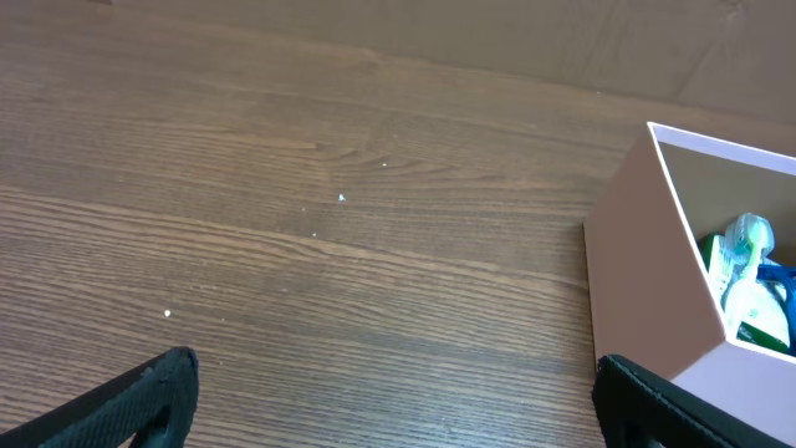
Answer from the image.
* **the box seen at (692,179) from gripper fingertips:** 31.3 centimetres
